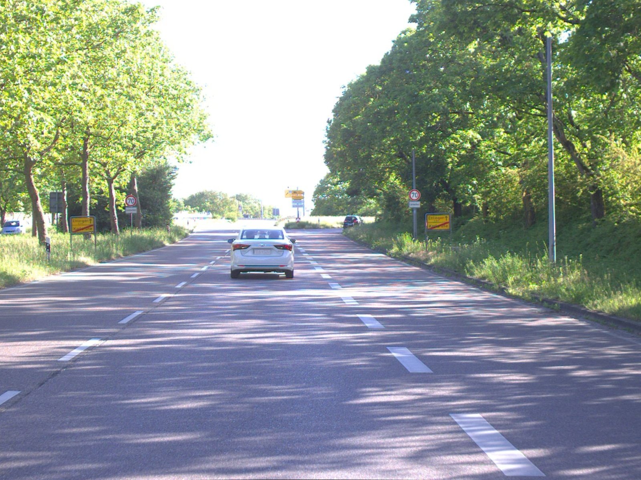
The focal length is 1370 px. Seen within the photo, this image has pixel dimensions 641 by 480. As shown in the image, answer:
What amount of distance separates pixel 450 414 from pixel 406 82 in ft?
168

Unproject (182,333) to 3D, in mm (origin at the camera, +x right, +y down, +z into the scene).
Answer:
(-2066, 1381, 20473)

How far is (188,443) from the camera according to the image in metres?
10.1

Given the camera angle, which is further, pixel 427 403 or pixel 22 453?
pixel 427 403

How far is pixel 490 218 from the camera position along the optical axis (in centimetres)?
6748

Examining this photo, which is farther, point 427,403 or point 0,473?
point 427,403

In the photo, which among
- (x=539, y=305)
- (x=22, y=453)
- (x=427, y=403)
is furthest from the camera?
(x=539, y=305)

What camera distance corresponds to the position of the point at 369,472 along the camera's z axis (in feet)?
29.2

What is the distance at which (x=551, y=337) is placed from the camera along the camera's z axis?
20164mm

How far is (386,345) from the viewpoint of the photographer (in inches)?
731

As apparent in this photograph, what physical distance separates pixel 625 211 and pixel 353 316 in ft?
52.0

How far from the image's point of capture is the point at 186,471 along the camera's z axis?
8.91m

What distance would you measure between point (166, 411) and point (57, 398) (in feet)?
4.55

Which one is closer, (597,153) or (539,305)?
(539,305)

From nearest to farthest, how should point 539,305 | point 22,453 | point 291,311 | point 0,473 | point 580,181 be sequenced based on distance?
1. point 0,473
2. point 22,453
3. point 291,311
4. point 539,305
5. point 580,181

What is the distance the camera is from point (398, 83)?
72.4 metres

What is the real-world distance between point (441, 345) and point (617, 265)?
18085 mm

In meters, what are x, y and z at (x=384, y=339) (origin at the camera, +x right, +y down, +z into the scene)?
(0.91, 1.41, 19.55)

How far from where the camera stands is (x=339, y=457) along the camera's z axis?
9.50m

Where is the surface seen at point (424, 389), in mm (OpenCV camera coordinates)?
(1027, 1471, 13608)

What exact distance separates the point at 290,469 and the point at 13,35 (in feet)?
88.6

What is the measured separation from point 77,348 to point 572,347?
6.58m

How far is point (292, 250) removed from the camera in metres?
37.2
